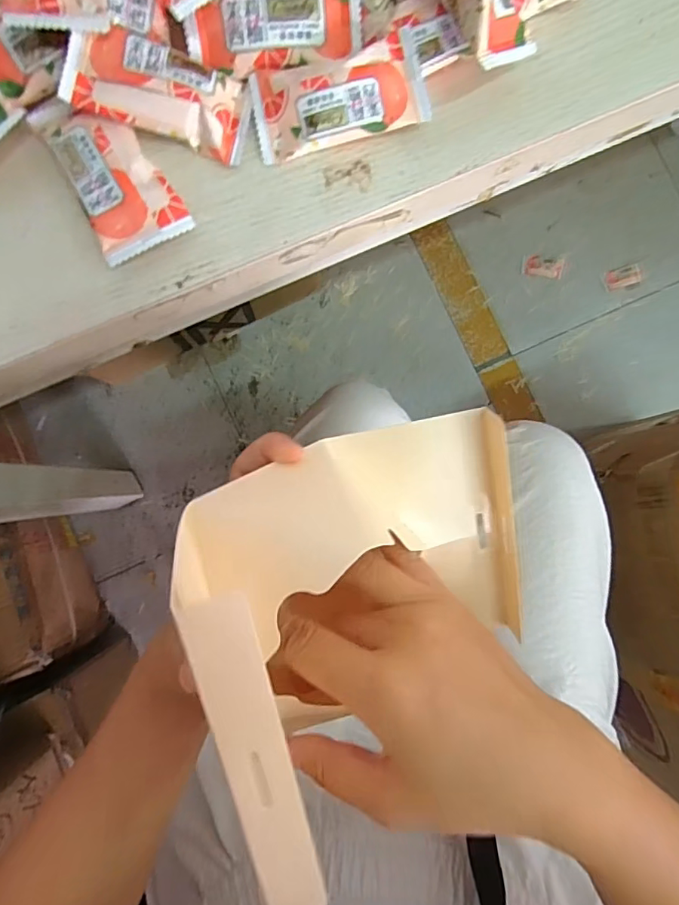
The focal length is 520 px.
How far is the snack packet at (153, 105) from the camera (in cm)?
22.0
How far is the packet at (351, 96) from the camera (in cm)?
22.9
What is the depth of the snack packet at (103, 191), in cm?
22.4
